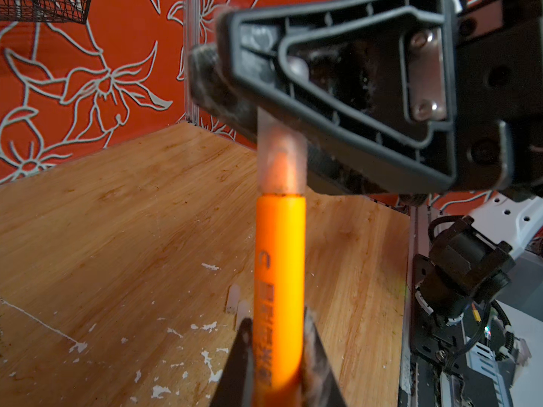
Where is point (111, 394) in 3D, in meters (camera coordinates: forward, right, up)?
(0.275, -0.165, -0.184)

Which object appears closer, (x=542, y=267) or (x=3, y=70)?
(x=3, y=70)

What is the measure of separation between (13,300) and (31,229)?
126mm

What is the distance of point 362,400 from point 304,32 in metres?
0.367

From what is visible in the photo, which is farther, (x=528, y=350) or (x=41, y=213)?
(x=41, y=213)

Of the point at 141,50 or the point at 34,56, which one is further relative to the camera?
the point at 141,50

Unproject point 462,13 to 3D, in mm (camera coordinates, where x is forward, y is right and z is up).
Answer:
(90, 71, 67)

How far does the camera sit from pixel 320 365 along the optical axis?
70 millimetres

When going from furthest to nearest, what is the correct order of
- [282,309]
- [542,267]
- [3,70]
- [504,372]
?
[542,267] → [3,70] → [504,372] → [282,309]

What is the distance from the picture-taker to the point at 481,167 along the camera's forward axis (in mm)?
78

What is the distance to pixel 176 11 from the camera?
668 mm

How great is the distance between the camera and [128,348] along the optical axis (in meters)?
0.307

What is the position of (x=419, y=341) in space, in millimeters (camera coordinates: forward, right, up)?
(369, 209, -180)

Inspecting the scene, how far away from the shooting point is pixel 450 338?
375mm

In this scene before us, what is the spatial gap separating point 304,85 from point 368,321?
0.397 metres

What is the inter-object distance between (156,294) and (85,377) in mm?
104

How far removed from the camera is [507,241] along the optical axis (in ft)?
1.021

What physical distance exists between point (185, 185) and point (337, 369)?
422mm

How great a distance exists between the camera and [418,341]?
368mm

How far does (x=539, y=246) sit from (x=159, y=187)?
2.801 feet

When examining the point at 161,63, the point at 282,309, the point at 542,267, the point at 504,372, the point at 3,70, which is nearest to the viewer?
the point at 282,309

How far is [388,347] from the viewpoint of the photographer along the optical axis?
361 mm

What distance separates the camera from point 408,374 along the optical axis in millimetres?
342
